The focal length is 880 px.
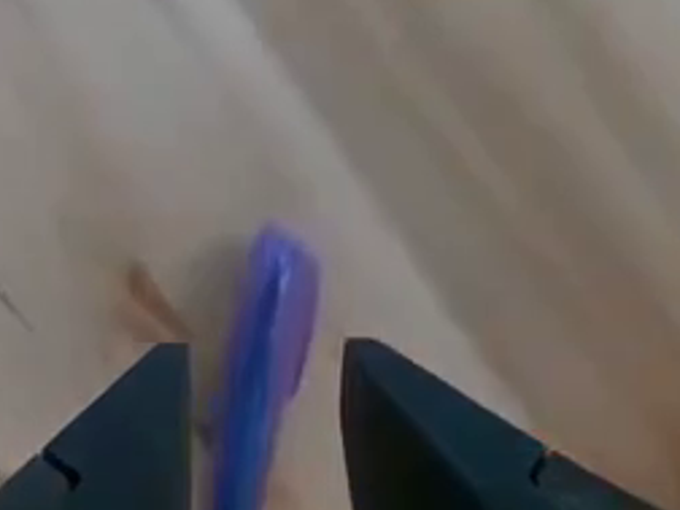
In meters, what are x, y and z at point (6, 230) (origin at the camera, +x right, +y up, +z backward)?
(-0.067, 0.005, -0.168)

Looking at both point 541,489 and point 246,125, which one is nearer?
point 541,489

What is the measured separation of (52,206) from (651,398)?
0.12 meters

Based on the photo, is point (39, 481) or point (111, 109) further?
point (111, 109)

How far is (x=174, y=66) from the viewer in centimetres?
16.7

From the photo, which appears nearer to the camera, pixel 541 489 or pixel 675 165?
pixel 541 489

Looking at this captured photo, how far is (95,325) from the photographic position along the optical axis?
0.17 meters

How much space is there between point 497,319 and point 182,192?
0.219 ft

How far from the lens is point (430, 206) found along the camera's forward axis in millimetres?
175

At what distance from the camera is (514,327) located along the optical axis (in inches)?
7.03

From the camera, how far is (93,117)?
16.7 cm

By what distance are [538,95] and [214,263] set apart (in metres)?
0.07

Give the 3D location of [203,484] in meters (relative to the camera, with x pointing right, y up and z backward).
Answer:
(-0.028, -0.047, -0.177)

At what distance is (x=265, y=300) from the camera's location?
0.17 metres

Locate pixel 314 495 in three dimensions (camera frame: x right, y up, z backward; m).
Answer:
(-0.006, -0.048, -0.179)

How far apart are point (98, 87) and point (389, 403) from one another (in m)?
0.11

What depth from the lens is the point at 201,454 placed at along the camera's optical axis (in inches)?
6.94

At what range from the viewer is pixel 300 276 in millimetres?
172

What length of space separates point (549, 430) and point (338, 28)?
0.09m

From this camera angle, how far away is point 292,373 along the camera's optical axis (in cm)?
17.4

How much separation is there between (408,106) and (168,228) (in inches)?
2.06
